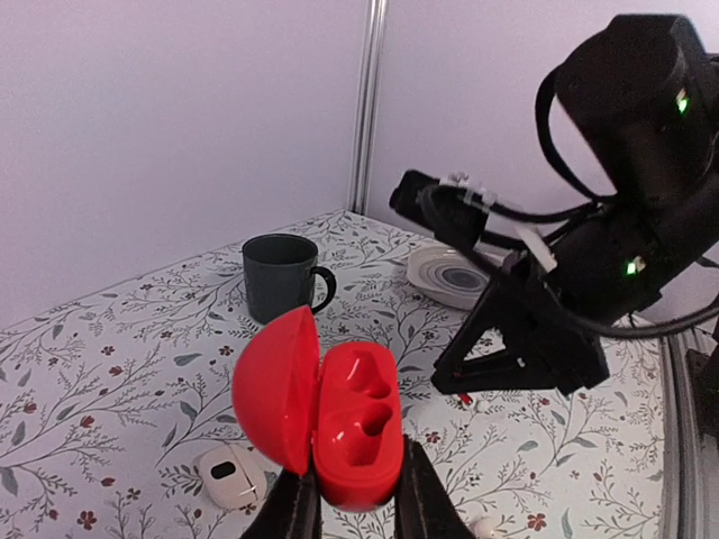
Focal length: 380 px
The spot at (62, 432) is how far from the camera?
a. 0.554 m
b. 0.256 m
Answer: b. 0.256 m
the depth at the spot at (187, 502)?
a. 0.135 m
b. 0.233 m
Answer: b. 0.233 m
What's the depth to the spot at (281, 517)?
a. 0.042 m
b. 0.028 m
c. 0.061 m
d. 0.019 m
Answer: c. 0.061 m
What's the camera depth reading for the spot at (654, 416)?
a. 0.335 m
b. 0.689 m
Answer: a. 0.335 m
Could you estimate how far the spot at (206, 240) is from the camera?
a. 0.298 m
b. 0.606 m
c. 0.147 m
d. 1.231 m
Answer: b. 0.606 m
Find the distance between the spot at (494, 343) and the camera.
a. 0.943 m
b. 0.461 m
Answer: b. 0.461 m
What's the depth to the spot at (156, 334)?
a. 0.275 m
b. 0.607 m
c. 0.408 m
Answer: c. 0.408 m
